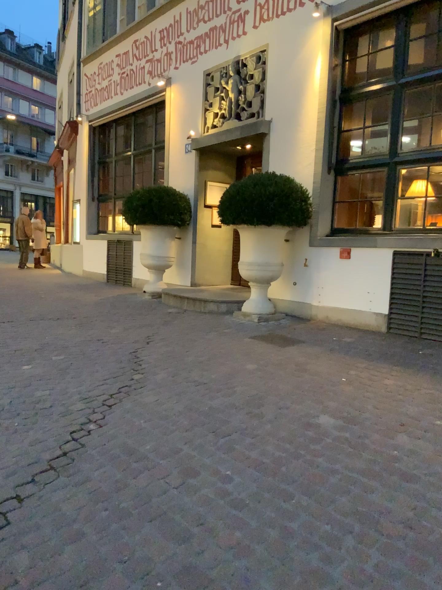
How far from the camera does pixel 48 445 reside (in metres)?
2.69

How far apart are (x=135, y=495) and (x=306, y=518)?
2.49 ft

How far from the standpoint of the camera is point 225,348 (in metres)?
4.53

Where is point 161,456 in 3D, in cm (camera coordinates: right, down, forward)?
(-31, 87, 254)

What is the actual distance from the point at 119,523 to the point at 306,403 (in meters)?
1.53

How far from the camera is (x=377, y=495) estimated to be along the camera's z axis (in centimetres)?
213

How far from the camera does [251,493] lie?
217cm

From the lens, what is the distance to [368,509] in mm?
2031

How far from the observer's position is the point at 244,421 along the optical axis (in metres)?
2.92

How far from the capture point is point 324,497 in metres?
2.12

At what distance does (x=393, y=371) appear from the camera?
3.77m

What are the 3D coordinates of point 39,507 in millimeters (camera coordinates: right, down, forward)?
(-793, 957, 2143)

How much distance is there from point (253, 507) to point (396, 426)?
113 centimetres

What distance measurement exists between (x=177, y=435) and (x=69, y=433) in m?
0.63

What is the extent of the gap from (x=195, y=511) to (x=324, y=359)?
230 centimetres

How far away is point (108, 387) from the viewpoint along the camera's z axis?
11.7 ft

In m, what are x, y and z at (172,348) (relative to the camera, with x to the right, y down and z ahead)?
(-0.44, 0.55, 4.54)
